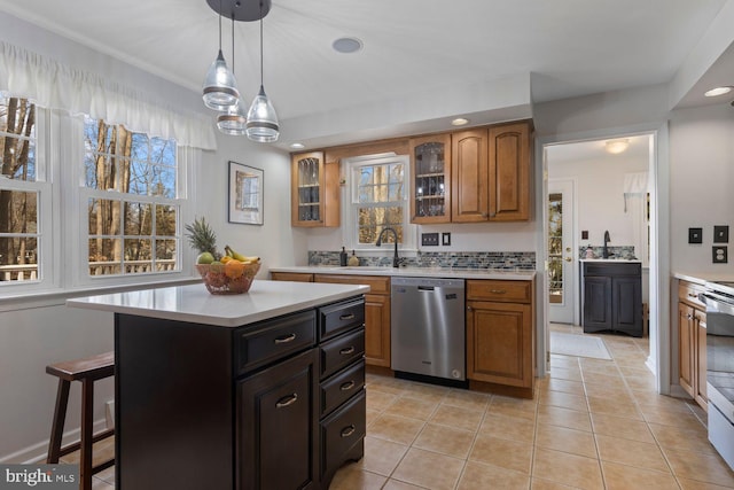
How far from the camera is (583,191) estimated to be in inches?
209

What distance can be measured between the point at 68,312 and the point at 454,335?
256 cm

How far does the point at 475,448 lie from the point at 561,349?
2.48 meters

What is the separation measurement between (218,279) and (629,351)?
14.0 feet

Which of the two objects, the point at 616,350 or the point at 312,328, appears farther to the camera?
the point at 616,350

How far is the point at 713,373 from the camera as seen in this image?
212 cm

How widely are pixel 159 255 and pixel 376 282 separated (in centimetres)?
170

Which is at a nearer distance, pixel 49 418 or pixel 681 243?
pixel 49 418

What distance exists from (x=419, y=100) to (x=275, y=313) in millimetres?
2348

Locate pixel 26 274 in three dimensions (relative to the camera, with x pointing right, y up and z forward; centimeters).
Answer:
(-188, -16, 209)

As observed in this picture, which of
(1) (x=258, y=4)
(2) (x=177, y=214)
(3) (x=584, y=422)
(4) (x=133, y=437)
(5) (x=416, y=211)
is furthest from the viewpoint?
(5) (x=416, y=211)

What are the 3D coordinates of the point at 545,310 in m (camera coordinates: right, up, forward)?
(1.56, -0.57, 3.32)

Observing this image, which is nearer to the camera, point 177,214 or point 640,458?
point 640,458

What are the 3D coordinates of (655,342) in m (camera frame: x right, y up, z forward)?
(2.38, -0.80, 3.13)

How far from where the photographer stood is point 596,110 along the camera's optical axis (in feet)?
10.2

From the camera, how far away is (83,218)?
2.31 metres

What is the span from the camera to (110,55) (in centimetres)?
242

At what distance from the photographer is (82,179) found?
7.59ft

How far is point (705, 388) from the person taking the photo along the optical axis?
7.64ft

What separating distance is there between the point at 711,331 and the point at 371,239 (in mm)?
2756

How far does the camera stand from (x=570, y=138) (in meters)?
3.18

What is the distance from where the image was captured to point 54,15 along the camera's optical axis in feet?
6.63

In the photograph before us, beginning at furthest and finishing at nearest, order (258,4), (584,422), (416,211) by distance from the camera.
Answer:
1. (416,211)
2. (584,422)
3. (258,4)
